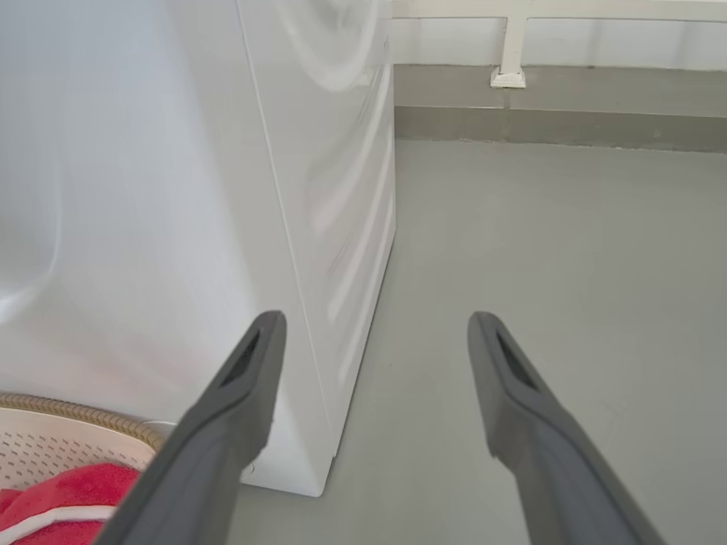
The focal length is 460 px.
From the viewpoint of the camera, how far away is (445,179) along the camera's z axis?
2.664 feet

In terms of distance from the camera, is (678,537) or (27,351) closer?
(27,351)

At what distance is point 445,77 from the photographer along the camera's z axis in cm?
92.8

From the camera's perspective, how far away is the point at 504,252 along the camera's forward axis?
0.691m

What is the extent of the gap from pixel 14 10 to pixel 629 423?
572mm

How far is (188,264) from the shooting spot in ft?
0.706

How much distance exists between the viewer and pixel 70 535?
1.139 feet

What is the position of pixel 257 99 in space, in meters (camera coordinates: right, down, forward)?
(-0.049, -0.078, 0.203)

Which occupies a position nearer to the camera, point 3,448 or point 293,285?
point 293,285

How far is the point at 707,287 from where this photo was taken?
615mm

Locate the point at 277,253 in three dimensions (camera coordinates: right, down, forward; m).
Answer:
(-0.048, -0.011, 0.251)

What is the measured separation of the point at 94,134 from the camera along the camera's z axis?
17.3 centimetres

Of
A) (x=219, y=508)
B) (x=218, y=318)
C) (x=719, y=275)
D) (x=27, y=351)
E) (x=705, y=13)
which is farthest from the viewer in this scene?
(x=705, y=13)

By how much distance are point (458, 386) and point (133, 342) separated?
1.182 ft

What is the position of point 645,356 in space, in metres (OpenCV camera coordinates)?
(0.331, 0.099, 0.543)

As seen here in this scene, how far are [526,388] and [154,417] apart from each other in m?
0.337

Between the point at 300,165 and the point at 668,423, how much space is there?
467mm

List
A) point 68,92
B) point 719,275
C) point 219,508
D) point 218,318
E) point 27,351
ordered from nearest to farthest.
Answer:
point 219,508 < point 68,92 < point 218,318 < point 27,351 < point 719,275

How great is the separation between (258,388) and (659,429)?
530 millimetres

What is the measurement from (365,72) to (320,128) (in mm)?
136

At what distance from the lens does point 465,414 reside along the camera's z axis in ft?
1.631

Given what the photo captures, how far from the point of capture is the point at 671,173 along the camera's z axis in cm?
80.1

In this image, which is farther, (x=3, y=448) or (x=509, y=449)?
(x=3, y=448)
